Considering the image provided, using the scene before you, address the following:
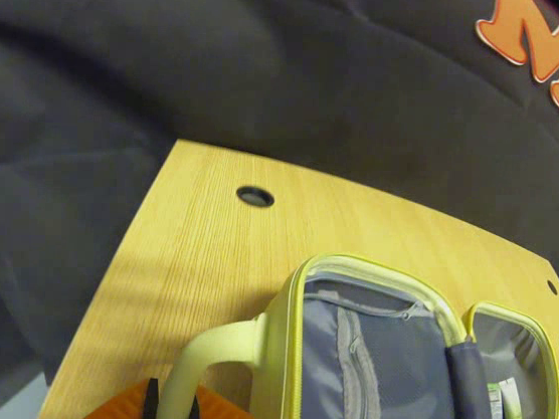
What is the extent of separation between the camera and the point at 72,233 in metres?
0.552

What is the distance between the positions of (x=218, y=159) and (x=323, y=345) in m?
0.418

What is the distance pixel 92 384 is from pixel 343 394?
209mm

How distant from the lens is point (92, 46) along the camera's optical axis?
15.26 inches

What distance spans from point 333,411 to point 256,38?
1.702ft

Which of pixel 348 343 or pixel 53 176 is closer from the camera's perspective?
pixel 348 343

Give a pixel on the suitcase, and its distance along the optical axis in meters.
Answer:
(385, 383), 0.244 meters

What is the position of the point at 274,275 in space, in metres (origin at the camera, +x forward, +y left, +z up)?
(0.380, 0.004, -0.089)

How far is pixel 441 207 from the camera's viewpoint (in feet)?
2.199

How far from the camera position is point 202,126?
546mm

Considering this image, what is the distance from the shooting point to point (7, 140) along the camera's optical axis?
40.3 centimetres

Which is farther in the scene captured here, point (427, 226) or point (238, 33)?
point (427, 226)

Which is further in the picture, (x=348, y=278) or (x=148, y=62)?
(x=148, y=62)

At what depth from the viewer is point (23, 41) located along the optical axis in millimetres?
332

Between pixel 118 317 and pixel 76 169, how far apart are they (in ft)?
1.301

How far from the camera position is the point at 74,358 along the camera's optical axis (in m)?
0.201

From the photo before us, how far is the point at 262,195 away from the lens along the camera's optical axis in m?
0.516

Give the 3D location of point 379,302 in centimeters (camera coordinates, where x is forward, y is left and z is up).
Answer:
(30.9, -10.8, -10.1)
